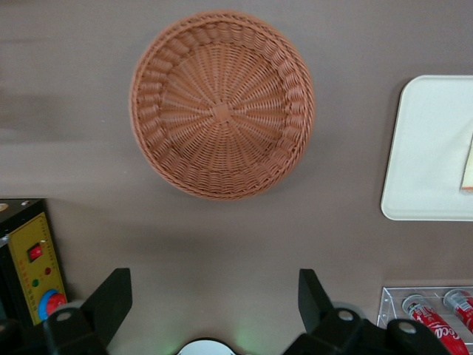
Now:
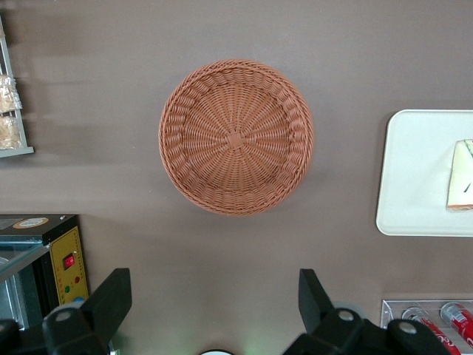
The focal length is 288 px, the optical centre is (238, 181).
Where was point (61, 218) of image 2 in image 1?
[23, 204]
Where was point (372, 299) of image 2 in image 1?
[372, 286]
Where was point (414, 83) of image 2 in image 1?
[436, 43]
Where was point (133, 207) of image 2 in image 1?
[107, 190]
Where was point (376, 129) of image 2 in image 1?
[387, 99]
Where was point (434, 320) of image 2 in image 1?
[437, 307]
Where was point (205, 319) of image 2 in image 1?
[192, 308]
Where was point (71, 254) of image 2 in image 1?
[37, 243]
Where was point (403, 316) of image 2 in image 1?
[403, 305]
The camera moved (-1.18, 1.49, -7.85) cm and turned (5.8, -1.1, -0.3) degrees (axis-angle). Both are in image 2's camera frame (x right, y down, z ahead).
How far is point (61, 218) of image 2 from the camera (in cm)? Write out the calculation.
Same point in image 1: (23, 204)
Lens distortion: small
Without the rotation = (23, 204) rotated by (-5.8, 1.1, 0.3) degrees = (29, 232)
Parallax in x = 29 - 61 = -32 px
Pixels from centre = 29 - 238 = -209 px
Depth = (focal length * move right - pixels from centre * move ahead) / parallax = (288 * (-1.18) - (-209) * (-7.85)) / (-32) = (-339.84 - 1640.65) / (-32) = -1980.49 / (-32) = 61.9 cm
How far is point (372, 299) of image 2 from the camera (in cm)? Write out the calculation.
Same point in image 1: (372, 286)
Lens distortion: small
Without the rotation = (372, 286) rotated by (-5.8, 1.1, 0.3) degrees = (384, 322)
Parallax in y = 322 - 299 = 23 px
Pixels from centre = 322 - 181 = 141 px
Depth = (focal length * move down - pixels from centre * move ahead) / parallax = (288 * 1.49 - 141 * (-7.85)) / 23 = (429.12 - (-1106.85)) / 23 = 1535.97 / 23 = 66.8 cm
